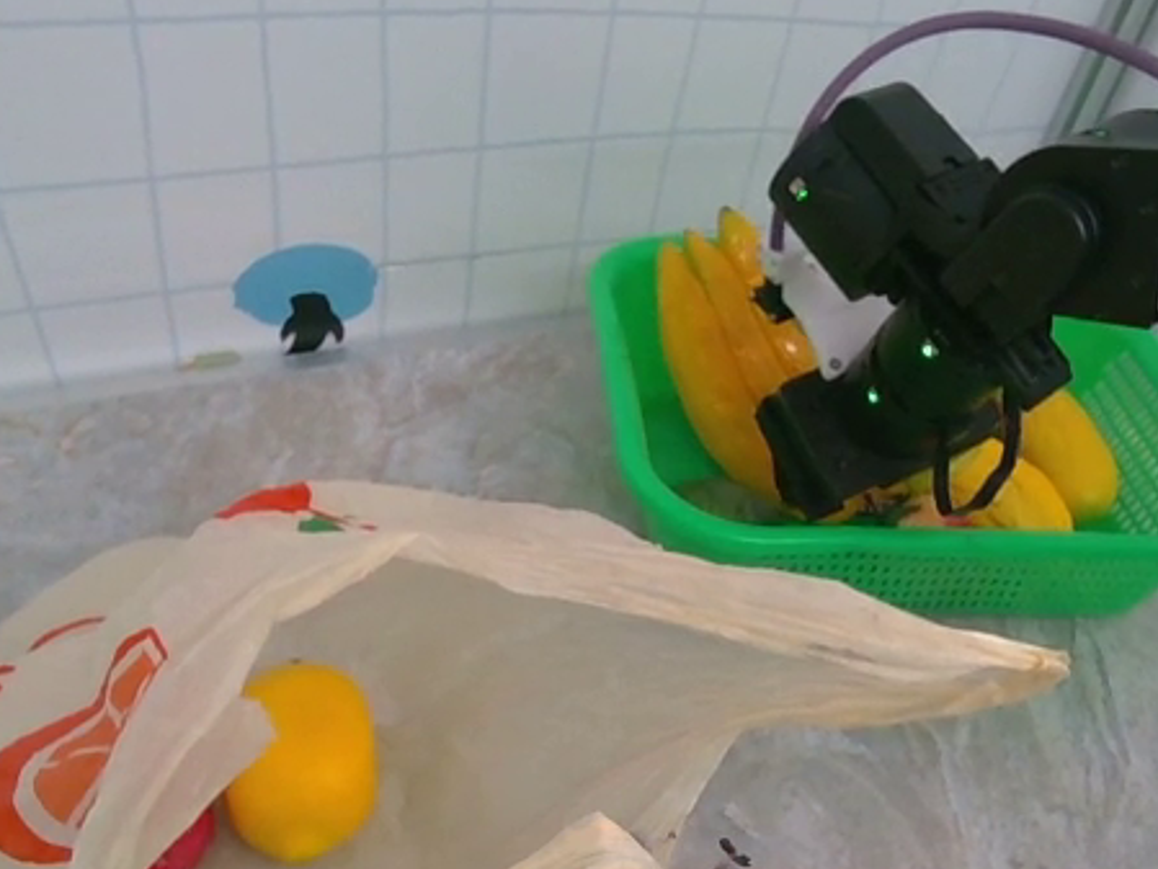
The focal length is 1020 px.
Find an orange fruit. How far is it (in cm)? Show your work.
Position in the image: (303, 759)
Edge pixels: (287, 863), (326, 665)
Size in the image = √((326 - 287)² + (863 - 665)²) = 202 px
Real size ≈ 8.1 cm
Depth = focal length · real size / size in the image = 1020 · 8.1 / 202 = 40.9 cm
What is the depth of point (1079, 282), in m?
0.350
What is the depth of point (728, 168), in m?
0.734
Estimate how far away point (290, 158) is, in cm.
58.1
